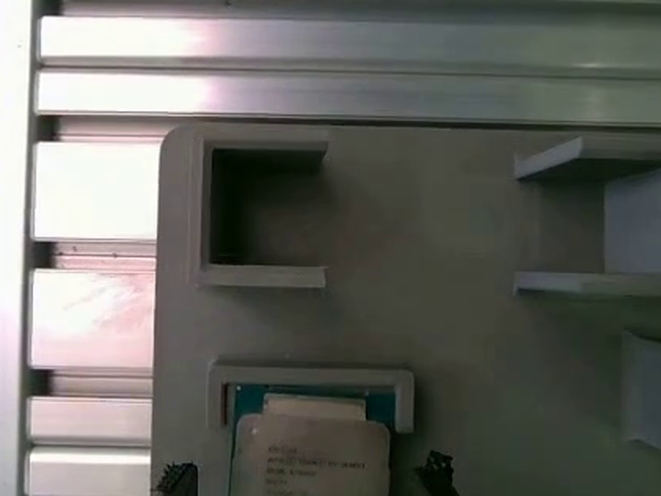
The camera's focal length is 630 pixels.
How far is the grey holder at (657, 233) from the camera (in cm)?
15.2
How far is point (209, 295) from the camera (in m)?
0.187
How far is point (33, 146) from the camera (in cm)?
19.6
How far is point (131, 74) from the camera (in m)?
0.196
